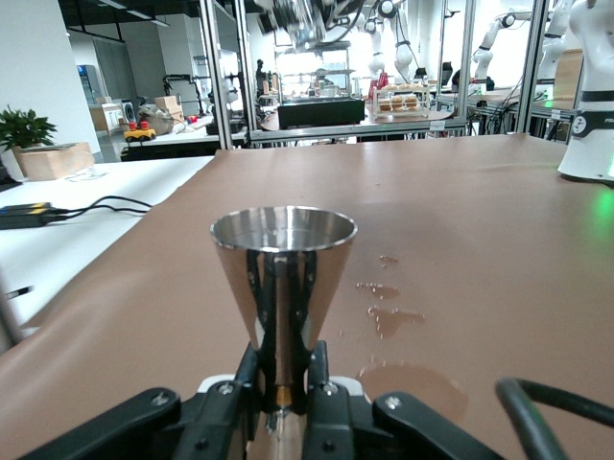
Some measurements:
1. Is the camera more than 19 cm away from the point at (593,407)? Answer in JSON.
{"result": true}
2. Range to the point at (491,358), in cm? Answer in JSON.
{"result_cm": 34.3}
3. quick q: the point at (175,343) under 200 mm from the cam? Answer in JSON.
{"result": false}
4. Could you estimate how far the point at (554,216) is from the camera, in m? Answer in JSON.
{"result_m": 0.654}
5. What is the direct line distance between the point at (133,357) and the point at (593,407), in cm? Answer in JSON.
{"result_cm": 40.5}
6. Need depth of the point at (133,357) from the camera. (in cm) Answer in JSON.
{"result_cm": 37.5}
